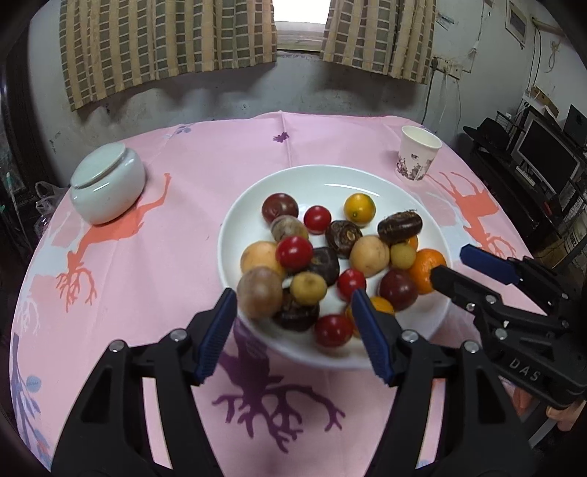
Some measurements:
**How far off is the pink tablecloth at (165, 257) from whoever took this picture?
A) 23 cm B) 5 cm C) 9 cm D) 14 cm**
A

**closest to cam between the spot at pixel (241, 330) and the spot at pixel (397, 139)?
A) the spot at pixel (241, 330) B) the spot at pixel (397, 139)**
A

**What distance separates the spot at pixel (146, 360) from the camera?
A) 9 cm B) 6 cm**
B

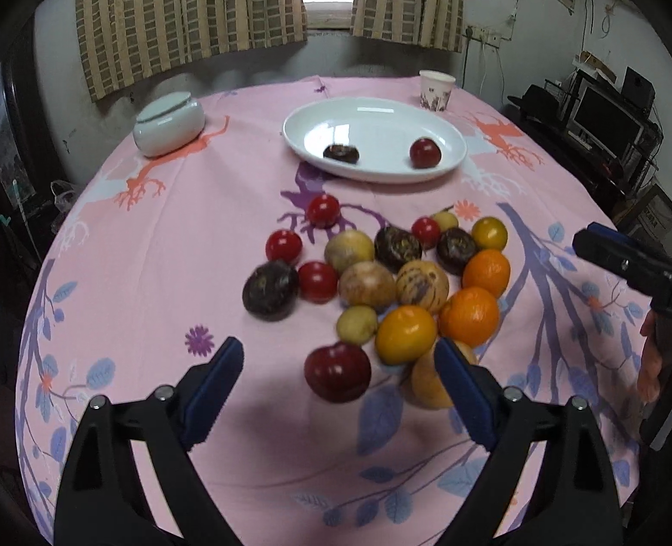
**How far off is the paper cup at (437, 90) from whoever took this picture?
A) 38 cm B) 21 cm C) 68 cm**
A

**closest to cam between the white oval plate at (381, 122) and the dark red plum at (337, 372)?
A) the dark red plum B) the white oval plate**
A

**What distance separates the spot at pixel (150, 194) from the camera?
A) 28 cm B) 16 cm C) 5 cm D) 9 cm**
A

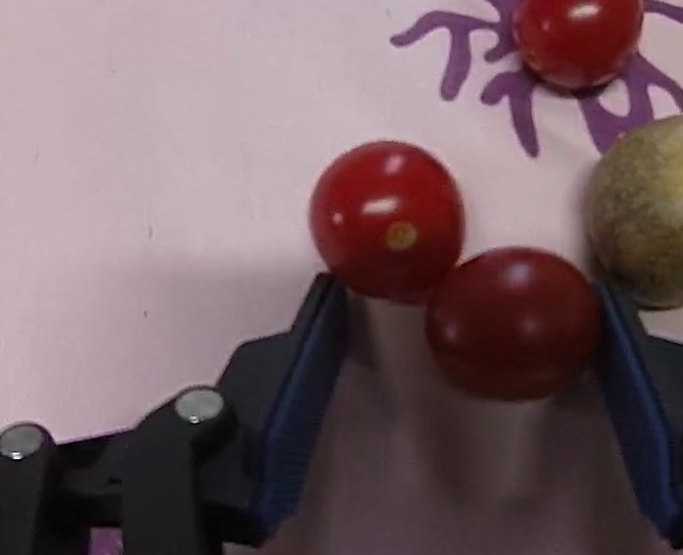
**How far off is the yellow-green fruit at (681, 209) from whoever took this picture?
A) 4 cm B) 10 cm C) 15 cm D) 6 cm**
B

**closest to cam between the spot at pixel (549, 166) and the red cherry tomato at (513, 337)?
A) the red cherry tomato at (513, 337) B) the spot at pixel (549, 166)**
A

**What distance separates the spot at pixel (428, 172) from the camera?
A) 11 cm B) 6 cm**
A

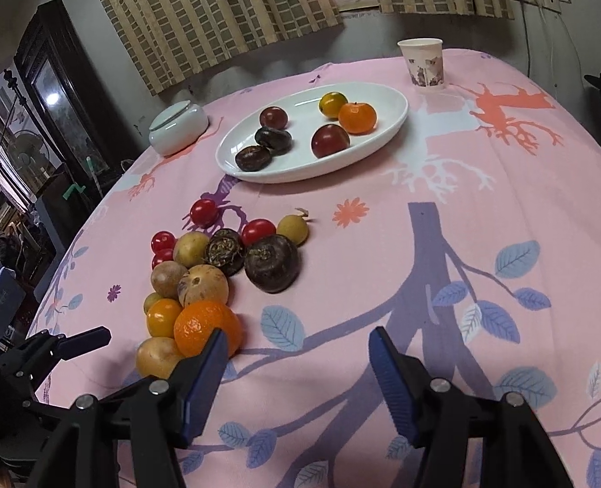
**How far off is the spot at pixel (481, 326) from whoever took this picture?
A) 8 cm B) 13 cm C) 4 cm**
B

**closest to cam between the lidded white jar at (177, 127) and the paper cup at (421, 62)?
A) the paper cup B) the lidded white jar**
A

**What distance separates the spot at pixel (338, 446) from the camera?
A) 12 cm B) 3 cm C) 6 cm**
A

